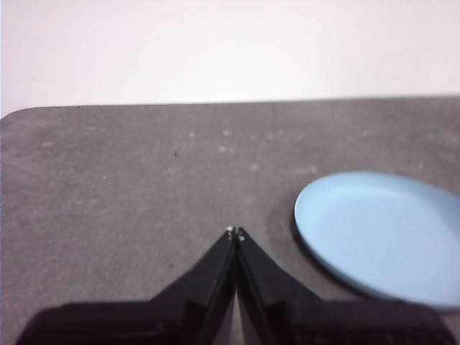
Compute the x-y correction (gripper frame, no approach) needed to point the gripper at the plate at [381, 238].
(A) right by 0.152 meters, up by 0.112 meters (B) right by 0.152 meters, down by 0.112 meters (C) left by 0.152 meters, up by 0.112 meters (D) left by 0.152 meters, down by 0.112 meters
(B)
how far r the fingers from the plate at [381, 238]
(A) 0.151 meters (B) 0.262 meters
(B)
